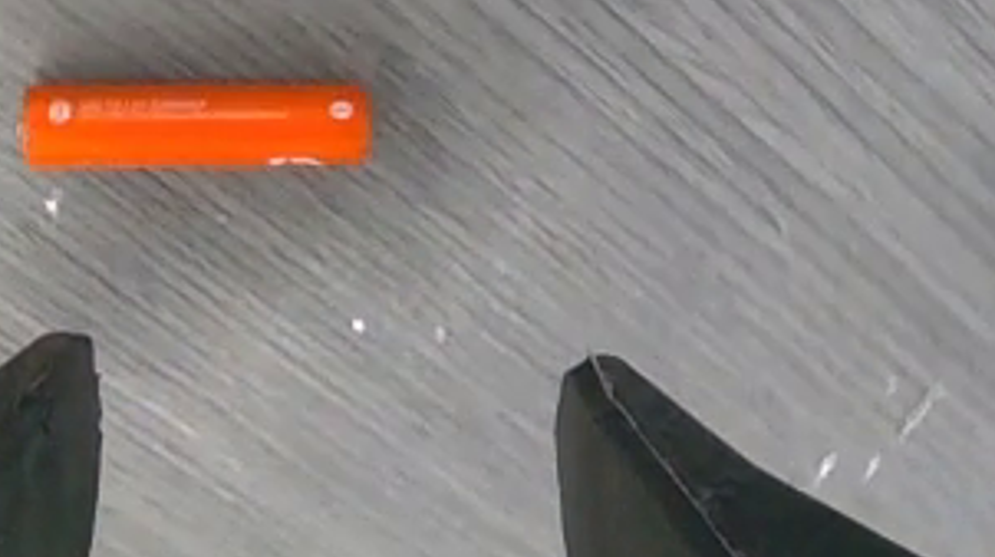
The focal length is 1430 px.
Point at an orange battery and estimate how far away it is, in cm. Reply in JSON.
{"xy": [87, 123], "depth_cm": 17.7}
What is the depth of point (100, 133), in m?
0.177
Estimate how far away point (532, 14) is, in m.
0.185
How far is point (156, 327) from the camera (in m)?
0.195
